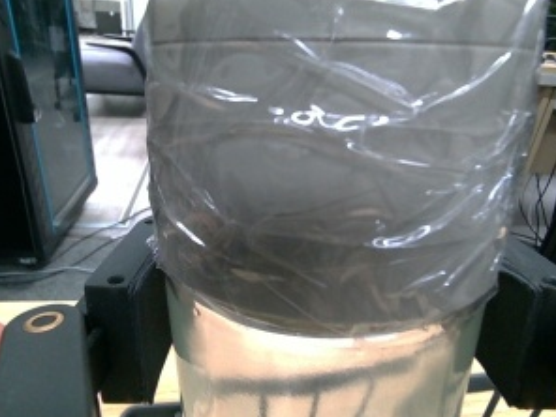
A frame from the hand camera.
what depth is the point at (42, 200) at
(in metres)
1.23
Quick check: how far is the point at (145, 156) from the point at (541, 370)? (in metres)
2.42
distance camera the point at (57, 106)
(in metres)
1.38
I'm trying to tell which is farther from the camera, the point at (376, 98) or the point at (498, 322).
point at (498, 322)
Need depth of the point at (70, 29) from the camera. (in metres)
1.47
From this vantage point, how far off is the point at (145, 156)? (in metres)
2.33
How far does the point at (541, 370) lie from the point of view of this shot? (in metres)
0.07
